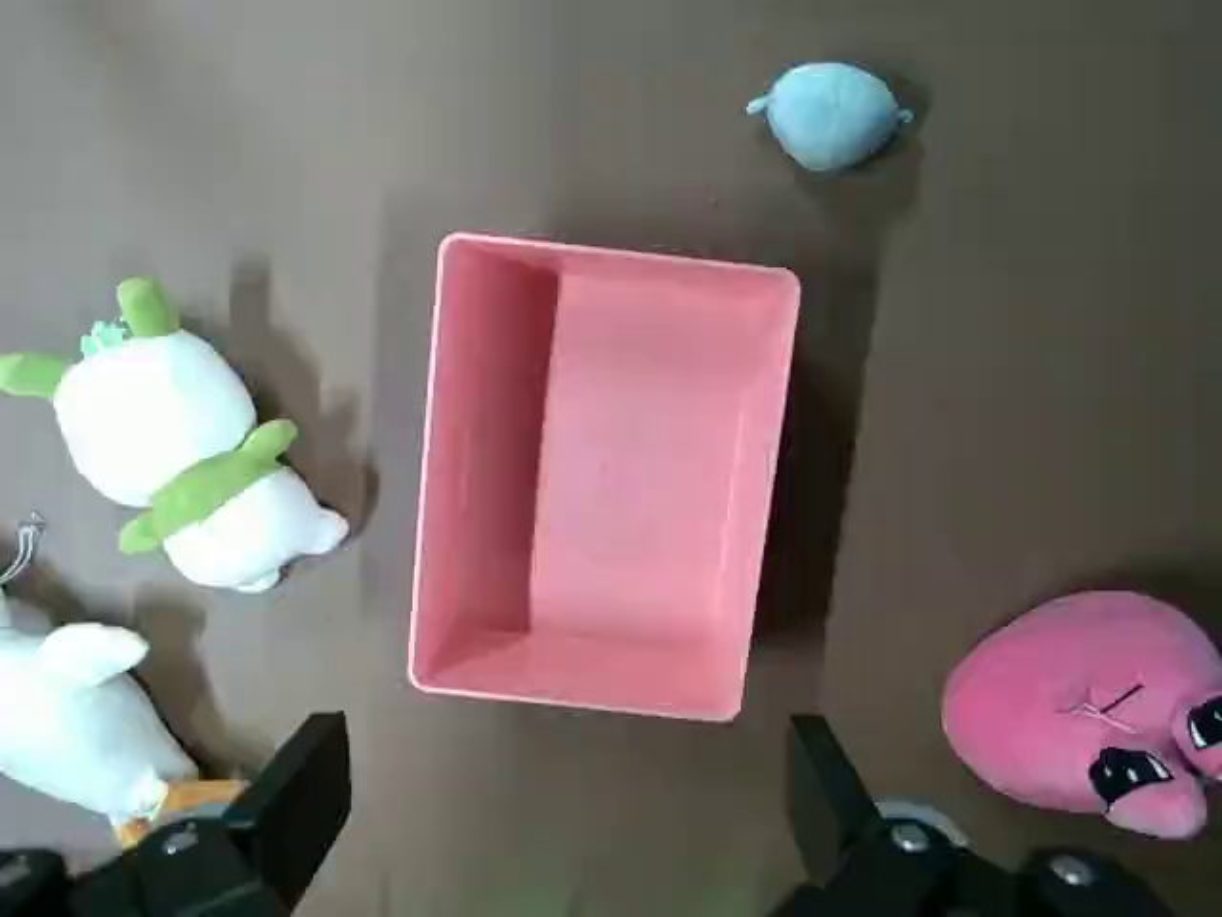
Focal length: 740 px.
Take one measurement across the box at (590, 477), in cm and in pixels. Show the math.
Real size: about 24.5 cm
Opposite edges: (422, 460), (768, 495)
Size in the image = sqrt((768 - 422)^2 + (495 - 460)^2) = 348 px
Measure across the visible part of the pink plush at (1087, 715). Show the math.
Real size: about 17.0 cm
Opposite edges: (1063, 808), (1119, 594)
Size in the image = sqrt((1119 - 1063)^2 + (808 - 594)^2) = 221 px
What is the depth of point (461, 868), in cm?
65.8
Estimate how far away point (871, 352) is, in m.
0.590
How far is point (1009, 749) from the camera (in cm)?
53.6
